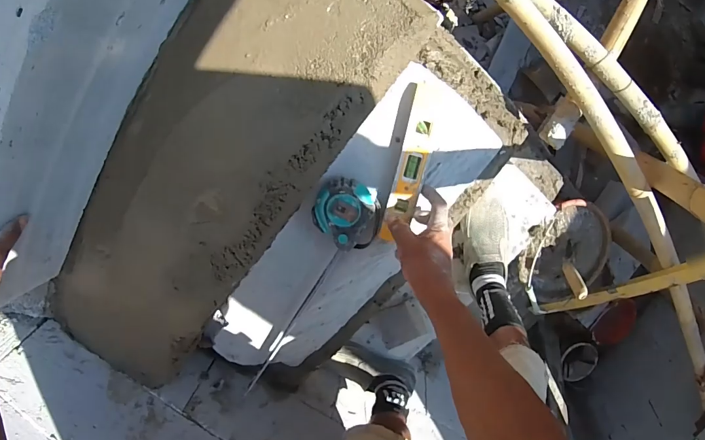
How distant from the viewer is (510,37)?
6.837 feet

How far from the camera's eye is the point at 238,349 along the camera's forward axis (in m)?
0.678

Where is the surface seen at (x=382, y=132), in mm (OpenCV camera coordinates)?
(43, -119, 544)

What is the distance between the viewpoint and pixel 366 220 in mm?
552

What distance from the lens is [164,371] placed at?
0.585 m

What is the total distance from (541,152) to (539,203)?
31.5 cm

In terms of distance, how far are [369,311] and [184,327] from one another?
348 millimetres

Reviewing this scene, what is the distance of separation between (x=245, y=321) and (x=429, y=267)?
36.4 cm

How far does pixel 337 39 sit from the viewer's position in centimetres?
39.4

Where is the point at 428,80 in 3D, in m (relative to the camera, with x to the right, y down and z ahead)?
(0.108, -0.186, 0.516)

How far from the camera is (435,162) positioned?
548mm

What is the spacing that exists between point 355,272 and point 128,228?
0.348m

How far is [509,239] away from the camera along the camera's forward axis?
827 millimetres

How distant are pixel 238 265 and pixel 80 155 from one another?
0.246 m

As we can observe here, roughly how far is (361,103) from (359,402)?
783 millimetres

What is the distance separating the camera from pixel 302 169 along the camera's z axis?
0.446 metres

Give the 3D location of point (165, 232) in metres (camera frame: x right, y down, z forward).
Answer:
(-0.244, 0.015, 0.487)

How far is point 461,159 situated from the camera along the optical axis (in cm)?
57.8
